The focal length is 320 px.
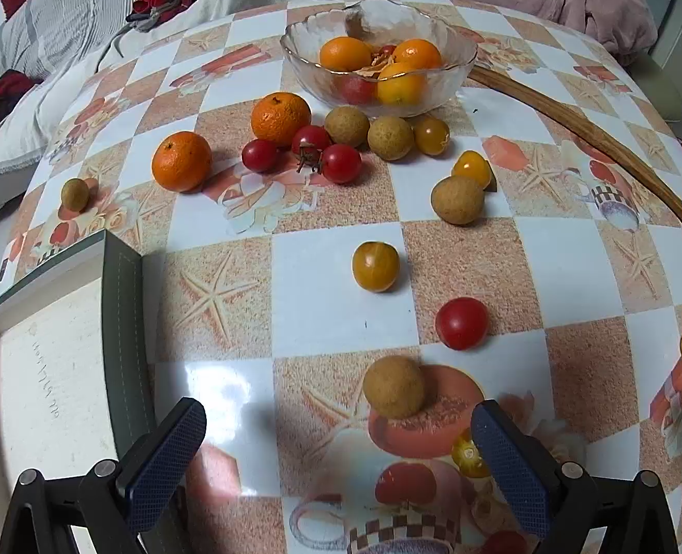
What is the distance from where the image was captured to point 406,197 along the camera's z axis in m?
0.167

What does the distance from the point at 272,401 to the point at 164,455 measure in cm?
6.6

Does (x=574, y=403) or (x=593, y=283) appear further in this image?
(x=593, y=283)

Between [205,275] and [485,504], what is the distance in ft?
0.589

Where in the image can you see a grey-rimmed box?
(122, 328)

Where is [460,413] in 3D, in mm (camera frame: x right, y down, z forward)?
(53, 59, 123)

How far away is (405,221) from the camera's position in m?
0.162

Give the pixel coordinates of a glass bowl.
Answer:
(458,67)

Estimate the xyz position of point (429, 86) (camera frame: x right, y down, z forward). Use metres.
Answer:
(0.049, -0.109, 0.153)

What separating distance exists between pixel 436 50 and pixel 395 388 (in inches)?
8.68

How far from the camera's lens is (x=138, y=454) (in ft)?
0.206

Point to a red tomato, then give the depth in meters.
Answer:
(461, 323), 0.121 meters

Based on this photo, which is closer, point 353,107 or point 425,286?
point 425,286

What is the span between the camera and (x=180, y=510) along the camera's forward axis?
0.111 metres

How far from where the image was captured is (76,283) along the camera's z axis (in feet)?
0.511

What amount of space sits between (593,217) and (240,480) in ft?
0.824

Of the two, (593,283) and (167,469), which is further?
(593,283)

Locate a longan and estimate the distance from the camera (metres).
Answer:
[393,386], 0.113 metres

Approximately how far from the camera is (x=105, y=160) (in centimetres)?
21.2

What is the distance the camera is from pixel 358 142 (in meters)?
0.173

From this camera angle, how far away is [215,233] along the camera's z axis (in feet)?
0.552
